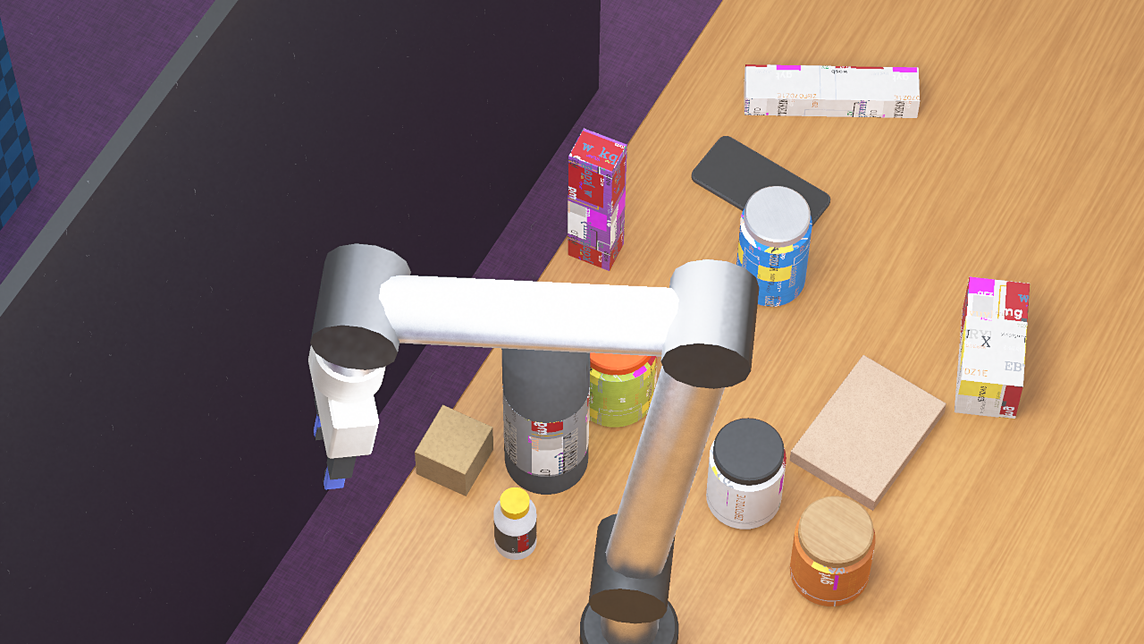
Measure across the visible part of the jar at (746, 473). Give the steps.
Physical size ≈ 7.6 cm
Endpoints: (708, 468), (783, 478)
Size in pixels = √((783 − 708)² + (478 − 468)²) = 76 px
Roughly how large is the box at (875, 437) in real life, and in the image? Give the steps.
Physical size ≈ 10.6 cm
Endpoints: (827, 402), (908, 461)
Size in pixels = √((908 − 827)² + (461 − 402)²) = 100 px
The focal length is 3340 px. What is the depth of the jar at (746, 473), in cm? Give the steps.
Distance = focal length × physical size / size in pixels = 3340 × 7.6 / 76 = 334.0 cm
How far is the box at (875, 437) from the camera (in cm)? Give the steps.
Distance = focal length × physical size / size in pixels = 3340 × 10.6 / 100 = 354.0 cm
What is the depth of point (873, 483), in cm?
346.5
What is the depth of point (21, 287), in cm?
322.9
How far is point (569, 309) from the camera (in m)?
2.838
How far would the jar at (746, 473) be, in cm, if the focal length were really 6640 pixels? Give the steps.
Distance = focal length × physical size / size in pixels = 6640 × 7.6 / 76 = 664.0 cm
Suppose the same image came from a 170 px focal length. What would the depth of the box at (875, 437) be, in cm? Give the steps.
Distance = focal length × physical size / size in pixels = 170 × 10.6 / 100 = 18.0 cm
